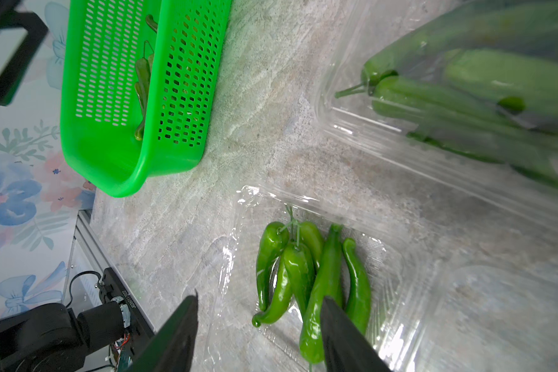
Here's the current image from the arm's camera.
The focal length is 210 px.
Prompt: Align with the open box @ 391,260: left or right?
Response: right

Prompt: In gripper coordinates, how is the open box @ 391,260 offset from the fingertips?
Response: 101 mm to the right, then 35 mm down, then 63 mm forward

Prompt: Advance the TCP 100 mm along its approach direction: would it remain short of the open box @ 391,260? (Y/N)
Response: N

